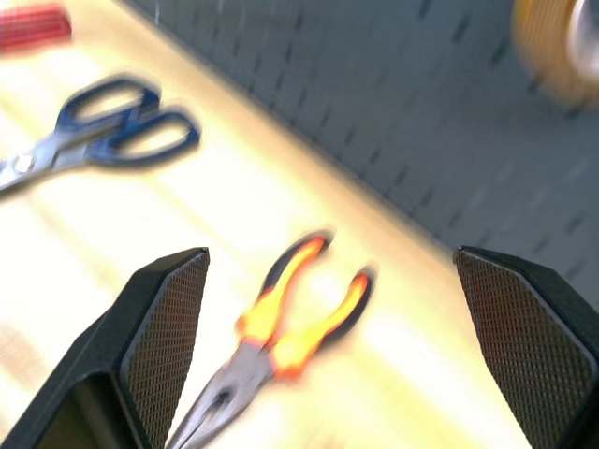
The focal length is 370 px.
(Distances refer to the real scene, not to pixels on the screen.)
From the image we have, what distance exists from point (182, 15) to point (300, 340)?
0.896ft

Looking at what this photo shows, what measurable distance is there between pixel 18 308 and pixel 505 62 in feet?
0.891

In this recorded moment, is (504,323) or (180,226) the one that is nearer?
(504,323)

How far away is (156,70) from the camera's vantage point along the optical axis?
308 mm

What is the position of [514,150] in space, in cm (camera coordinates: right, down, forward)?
(12.5, -4.3, 20.9)

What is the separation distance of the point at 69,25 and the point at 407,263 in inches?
12.94

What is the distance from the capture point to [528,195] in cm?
21.8

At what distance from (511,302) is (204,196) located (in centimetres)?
20.5

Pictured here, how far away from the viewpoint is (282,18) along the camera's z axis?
0.250 meters

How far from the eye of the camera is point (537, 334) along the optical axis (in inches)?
2.72

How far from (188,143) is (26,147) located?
0.327 ft

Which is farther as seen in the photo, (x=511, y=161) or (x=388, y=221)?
(x=388, y=221)

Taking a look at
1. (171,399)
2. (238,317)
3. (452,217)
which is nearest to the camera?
(171,399)

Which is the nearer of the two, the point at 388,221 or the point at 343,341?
the point at 343,341

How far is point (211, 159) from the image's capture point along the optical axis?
0.270 meters

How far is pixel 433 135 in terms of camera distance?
0.232 meters

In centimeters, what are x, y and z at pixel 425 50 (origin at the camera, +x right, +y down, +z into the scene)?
(7.4, -9.9, 21.0)

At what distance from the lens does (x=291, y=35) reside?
25.3 cm

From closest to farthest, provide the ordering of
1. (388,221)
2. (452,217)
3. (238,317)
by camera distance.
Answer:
(238,317) < (452,217) < (388,221)

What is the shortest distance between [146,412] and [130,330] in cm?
1.5

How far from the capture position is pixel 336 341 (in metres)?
0.213

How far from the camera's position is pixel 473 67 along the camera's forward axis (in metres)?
0.200

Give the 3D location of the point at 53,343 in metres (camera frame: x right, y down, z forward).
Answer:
(-0.111, 0.055, 0.169)
